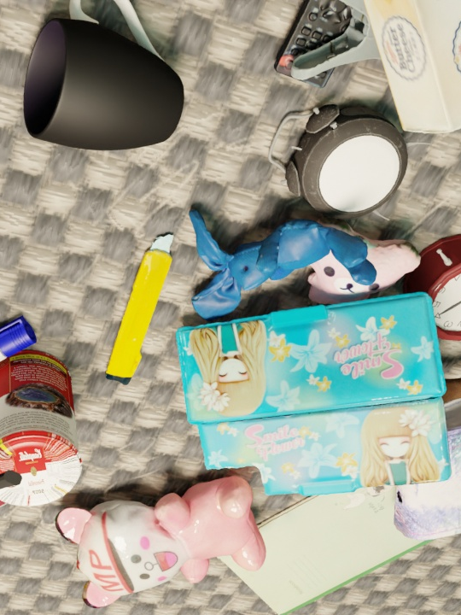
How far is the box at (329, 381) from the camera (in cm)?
71.1
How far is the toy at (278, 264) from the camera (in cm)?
66.4
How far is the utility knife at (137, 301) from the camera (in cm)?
72.1
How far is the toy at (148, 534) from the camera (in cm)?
85.3
